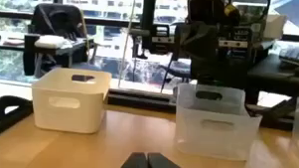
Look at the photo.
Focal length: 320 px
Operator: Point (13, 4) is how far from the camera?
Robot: Around 131 inches
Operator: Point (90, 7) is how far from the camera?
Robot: Around 130 inches
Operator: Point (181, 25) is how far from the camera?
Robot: Around 23 inches
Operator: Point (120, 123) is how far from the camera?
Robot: Around 26 inches
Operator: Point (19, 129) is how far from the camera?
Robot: Around 22 inches
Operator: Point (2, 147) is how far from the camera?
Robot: Around 19 inches
